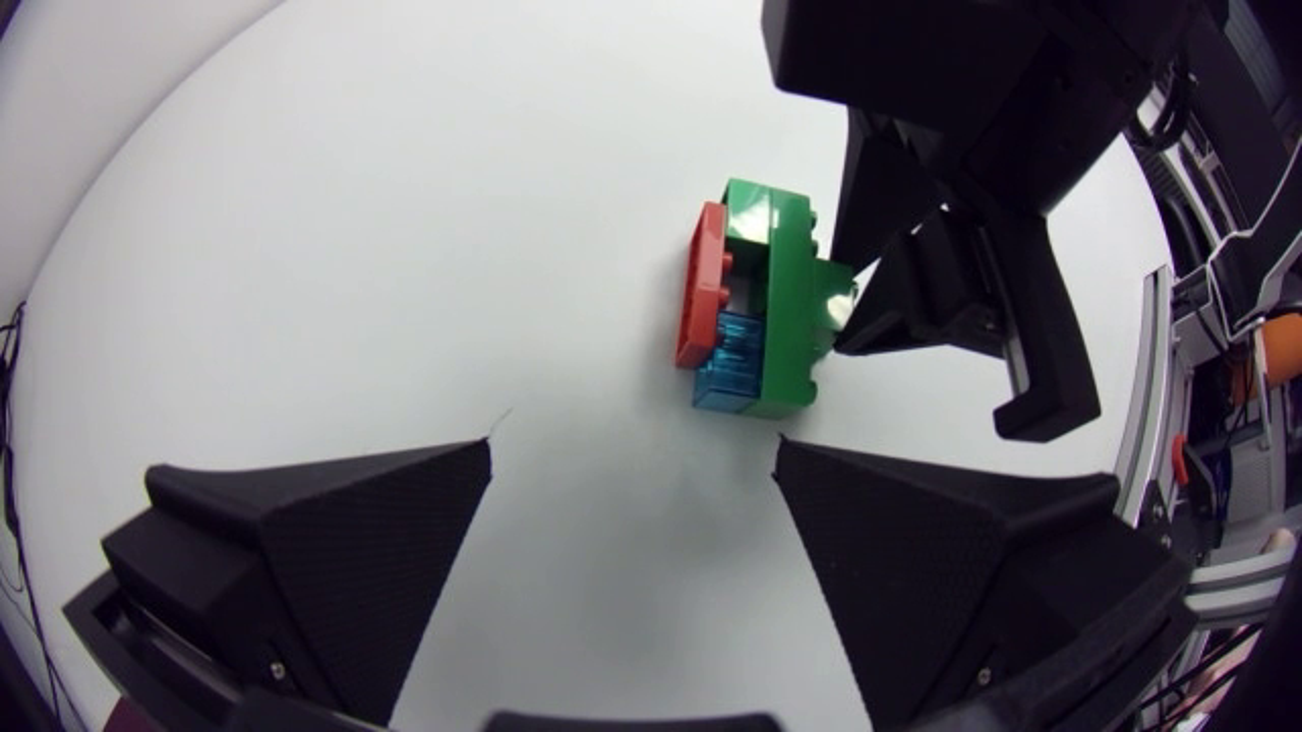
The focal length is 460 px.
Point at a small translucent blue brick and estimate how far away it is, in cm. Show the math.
Pixel: (729, 377)
Edge pixels: (708, 359), (761, 367)
Size in pixels = √((761 − 708)² + (367 − 359)²) = 54 px
True size ≈ 2.0 cm
Distance = focal length × true size ÷ size in pixels = 460 × 2.0 ÷ 54 = 17.0 cm
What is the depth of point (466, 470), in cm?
9.7
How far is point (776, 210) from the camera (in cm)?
18.5
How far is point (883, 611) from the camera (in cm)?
6.0
